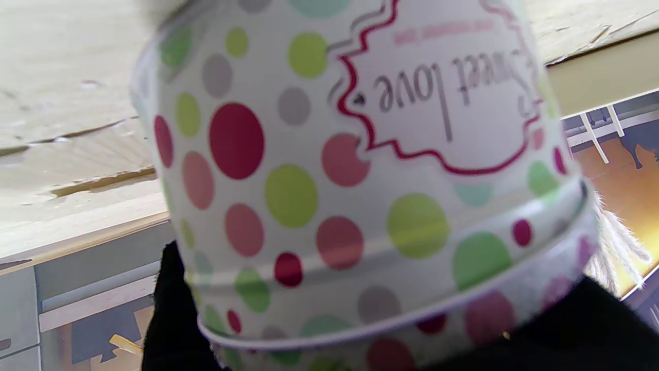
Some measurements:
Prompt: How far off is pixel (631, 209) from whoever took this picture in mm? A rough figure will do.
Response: ~735 millimeters

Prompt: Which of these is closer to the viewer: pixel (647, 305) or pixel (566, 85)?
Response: pixel (566, 85)

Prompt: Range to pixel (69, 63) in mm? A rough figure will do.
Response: ~60 millimeters

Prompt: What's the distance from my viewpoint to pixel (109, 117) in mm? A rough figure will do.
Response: ~89 millimeters

